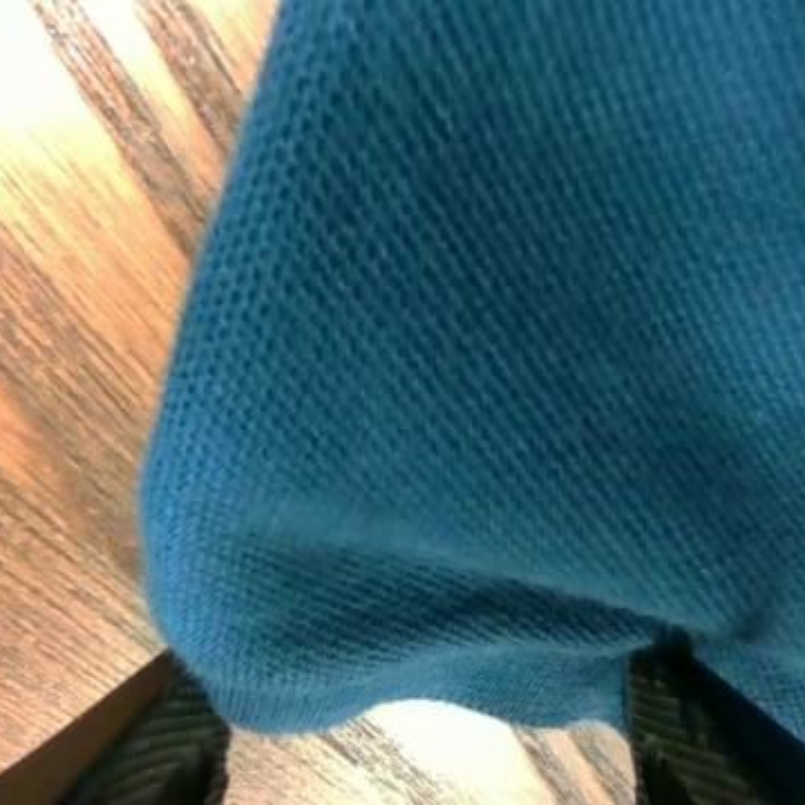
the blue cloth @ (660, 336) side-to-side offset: 2.1 cm to the right
